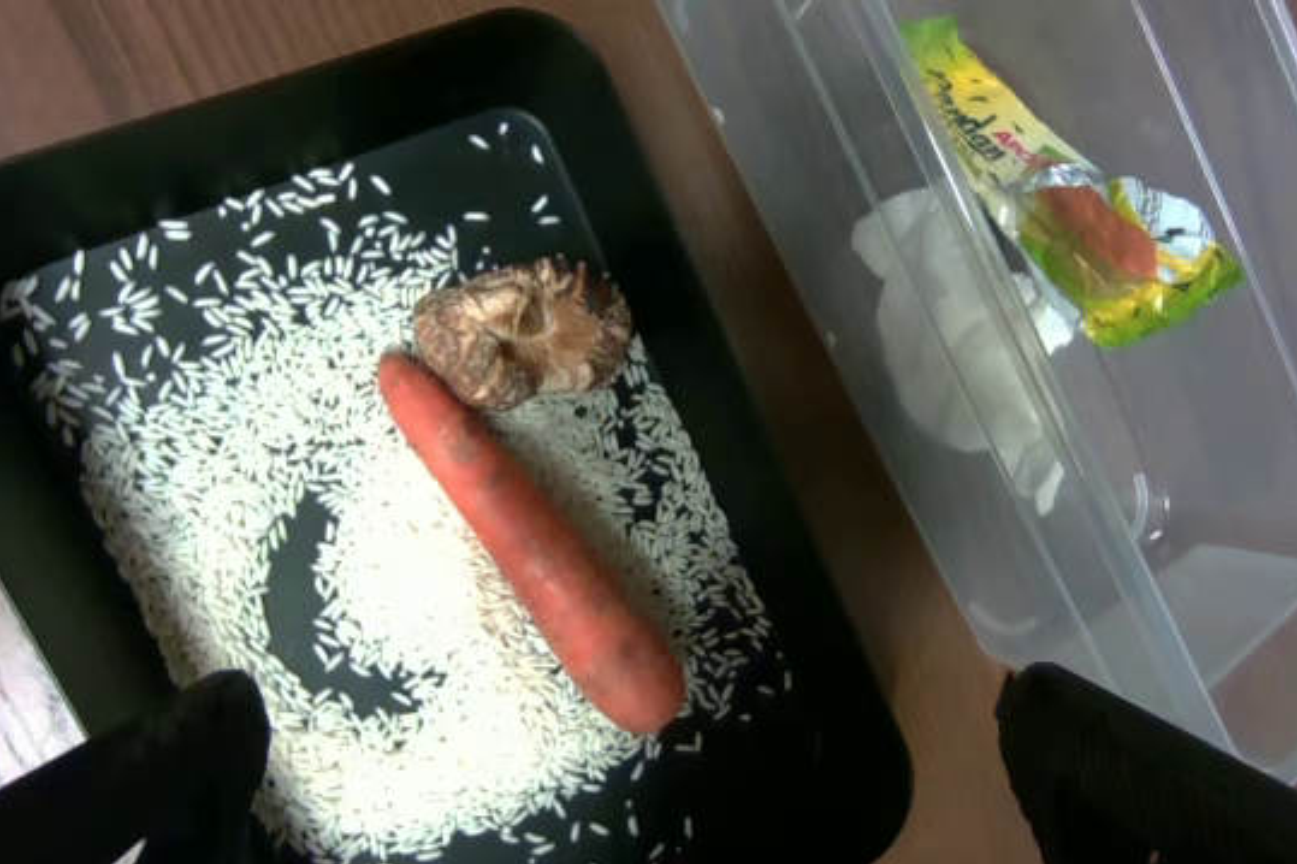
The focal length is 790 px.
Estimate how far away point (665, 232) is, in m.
0.229
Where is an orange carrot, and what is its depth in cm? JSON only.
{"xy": [607, 641], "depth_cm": 22.3}
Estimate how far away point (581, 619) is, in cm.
22.3
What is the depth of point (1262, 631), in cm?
25.5
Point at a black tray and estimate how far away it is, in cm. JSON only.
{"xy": [814, 802], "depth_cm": 26.4}
